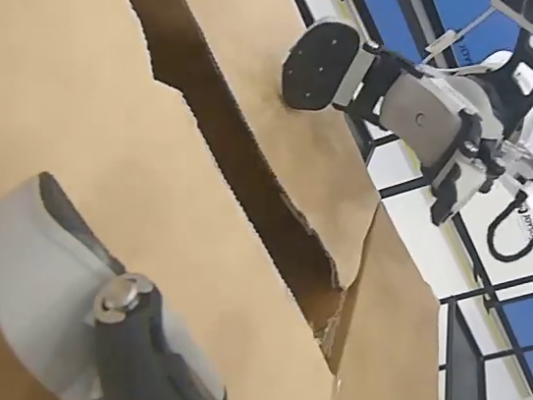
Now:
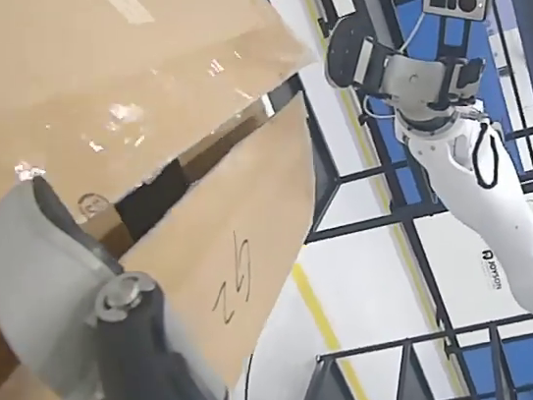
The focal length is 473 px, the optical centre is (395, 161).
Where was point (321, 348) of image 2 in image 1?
hidden
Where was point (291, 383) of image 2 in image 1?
hidden
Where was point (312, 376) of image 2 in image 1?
hidden
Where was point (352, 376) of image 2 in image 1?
hidden
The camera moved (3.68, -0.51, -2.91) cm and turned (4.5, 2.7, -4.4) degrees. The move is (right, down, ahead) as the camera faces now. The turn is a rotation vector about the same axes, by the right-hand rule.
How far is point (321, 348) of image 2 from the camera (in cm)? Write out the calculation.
Same point in image 1: hidden, so can't triangulate
Depth ≈ 202.1 cm
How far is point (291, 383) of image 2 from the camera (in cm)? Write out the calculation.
Same point in image 1: hidden, so can't triangulate
Depth ≈ 173.4 cm
